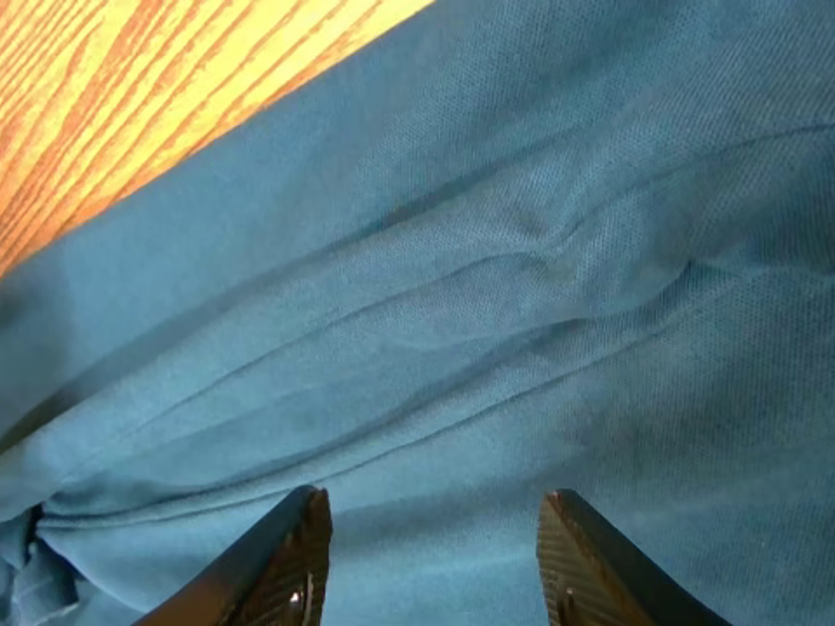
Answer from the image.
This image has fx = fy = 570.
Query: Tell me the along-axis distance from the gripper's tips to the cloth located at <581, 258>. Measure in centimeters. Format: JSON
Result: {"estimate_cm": 6.7}
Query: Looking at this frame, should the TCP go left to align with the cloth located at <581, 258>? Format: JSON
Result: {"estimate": false}
